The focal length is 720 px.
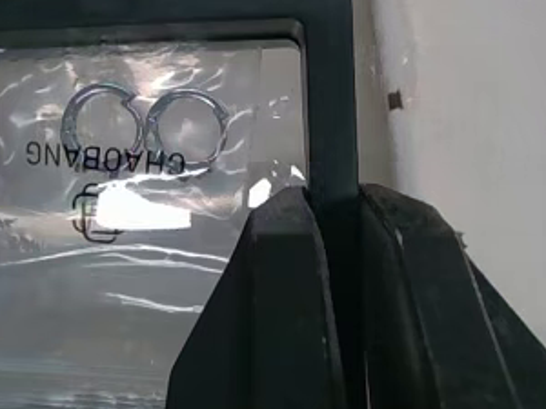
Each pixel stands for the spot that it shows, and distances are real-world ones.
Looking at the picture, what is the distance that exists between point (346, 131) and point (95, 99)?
0.116ft

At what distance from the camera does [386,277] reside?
0.254 feet

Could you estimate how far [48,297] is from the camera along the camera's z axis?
4.01 inches

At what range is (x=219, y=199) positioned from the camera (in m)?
0.101

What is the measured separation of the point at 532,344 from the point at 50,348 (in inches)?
2.55

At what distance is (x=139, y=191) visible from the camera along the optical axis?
101mm

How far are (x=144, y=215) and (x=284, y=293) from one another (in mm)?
37

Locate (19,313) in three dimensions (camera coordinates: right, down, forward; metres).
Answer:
(-0.036, 0.015, 0.102)

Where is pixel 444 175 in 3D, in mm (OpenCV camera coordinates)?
(34, -6, 142)

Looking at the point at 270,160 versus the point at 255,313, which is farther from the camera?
the point at 270,160

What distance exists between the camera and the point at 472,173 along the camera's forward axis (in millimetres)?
141

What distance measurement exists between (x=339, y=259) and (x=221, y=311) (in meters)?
0.026

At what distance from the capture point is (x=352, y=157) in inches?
3.79

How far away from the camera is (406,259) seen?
7.6cm

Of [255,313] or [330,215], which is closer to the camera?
[255,313]

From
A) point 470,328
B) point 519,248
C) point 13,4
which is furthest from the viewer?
point 519,248

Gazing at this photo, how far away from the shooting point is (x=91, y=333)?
10.2 cm

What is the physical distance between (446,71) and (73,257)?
85mm

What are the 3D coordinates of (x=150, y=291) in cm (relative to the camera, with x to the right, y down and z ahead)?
(-1.7, 1.2, 10.2)

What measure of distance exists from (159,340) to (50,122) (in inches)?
1.34

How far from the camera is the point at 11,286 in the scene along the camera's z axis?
10.2cm

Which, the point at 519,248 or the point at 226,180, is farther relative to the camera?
the point at 519,248

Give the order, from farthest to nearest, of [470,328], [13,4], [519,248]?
1. [519,248]
2. [13,4]
3. [470,328]
